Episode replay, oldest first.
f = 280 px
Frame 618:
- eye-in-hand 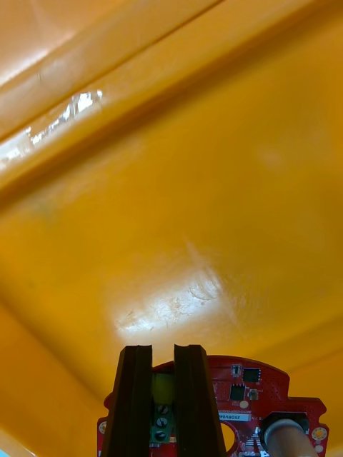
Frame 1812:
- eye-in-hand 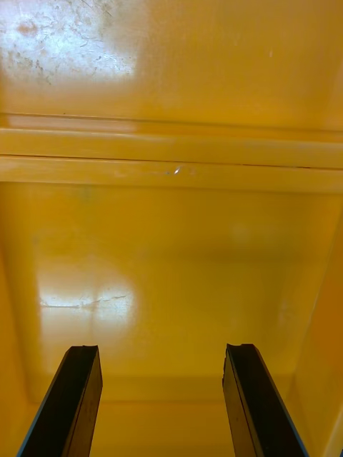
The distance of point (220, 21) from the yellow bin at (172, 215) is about 14.6 cm.
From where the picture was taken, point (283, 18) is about 19.2 cm away.
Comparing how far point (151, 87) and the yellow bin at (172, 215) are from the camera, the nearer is point (151, 87).
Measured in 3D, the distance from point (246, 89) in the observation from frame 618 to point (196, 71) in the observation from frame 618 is 7.1 cm.
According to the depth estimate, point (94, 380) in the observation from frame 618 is 25.8 cm from the camera.
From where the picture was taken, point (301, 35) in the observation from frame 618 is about 16.0 cm away.
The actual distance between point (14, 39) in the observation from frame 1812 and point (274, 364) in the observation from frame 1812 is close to 38.3 cm.
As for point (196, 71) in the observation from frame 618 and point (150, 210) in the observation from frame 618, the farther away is point (150, 210) in the observation from frame 618.
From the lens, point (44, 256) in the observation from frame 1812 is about 25.1 cm away.
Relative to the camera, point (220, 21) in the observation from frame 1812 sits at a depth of 19.2 cm.
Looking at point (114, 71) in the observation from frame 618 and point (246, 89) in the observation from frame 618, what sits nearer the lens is point (114, 71) in the observation from frame 618.
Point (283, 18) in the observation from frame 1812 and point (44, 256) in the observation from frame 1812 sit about 26.3 cm from each other.
